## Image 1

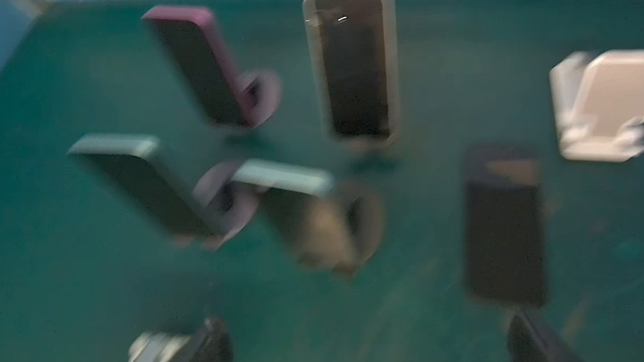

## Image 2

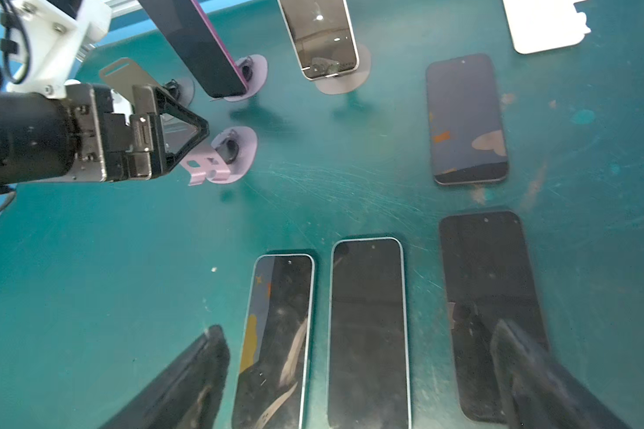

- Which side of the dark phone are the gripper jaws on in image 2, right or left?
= left
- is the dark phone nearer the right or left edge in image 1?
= right
